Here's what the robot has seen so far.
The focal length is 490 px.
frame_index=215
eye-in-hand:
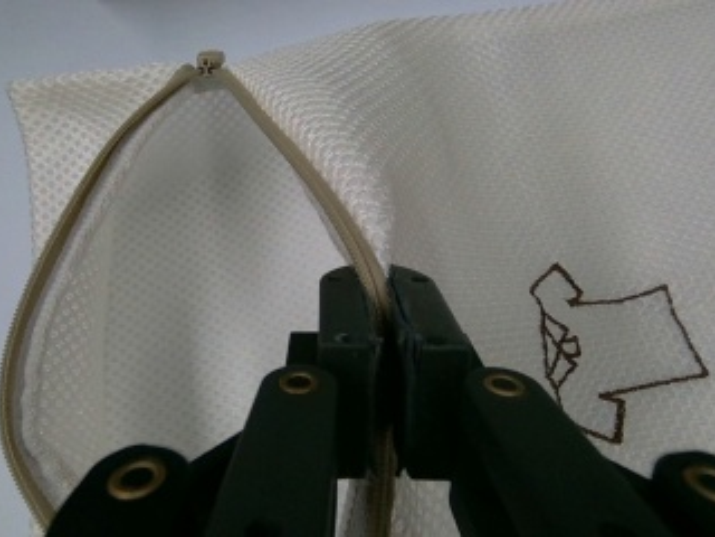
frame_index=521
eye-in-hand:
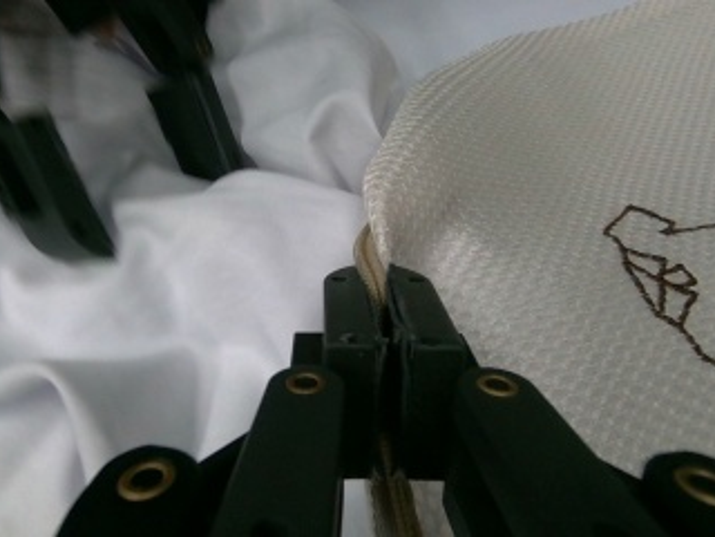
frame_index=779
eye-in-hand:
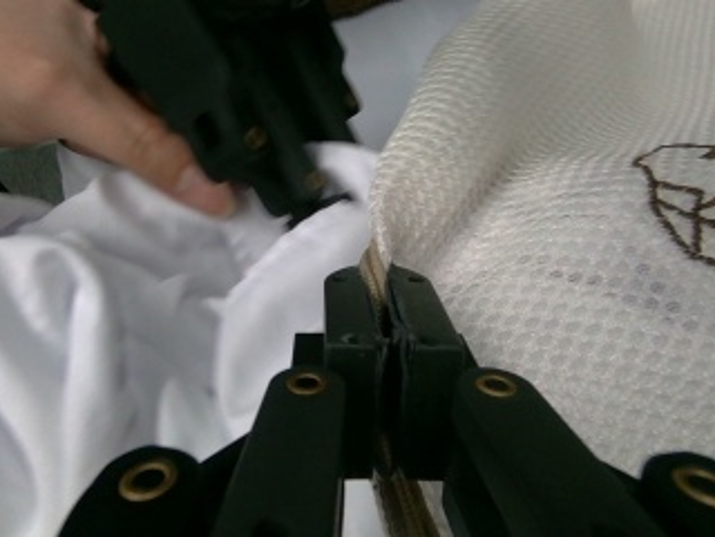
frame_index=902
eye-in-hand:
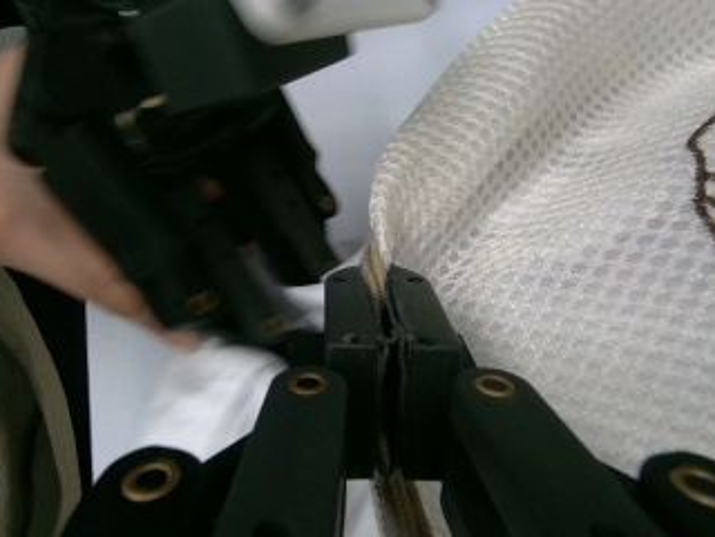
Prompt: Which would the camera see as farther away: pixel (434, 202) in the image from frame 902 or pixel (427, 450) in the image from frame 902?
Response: pixel (434, 202) in the image from frame 902

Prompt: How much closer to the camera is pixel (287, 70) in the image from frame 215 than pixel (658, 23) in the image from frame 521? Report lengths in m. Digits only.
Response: 0.068

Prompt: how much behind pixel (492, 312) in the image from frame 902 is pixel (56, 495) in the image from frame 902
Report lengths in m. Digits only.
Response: 0.135

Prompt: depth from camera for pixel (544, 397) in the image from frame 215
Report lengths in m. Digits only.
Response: 0.067

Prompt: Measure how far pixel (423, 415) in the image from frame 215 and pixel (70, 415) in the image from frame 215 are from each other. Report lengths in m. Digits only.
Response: 0.131

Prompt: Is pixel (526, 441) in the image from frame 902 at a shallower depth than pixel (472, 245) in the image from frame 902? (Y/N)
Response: Y

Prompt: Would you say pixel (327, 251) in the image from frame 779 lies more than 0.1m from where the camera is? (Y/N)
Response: Y

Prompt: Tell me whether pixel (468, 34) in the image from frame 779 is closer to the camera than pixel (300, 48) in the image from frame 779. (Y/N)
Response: N

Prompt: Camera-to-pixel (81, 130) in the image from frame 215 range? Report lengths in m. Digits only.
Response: 0.181

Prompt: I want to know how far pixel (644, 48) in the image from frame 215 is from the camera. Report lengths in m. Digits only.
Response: 0.227

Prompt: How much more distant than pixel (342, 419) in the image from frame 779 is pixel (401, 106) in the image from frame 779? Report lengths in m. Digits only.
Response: 0.206

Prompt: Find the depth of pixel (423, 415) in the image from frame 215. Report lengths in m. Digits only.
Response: 0.076

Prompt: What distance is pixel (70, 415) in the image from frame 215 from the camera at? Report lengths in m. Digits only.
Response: 0.151

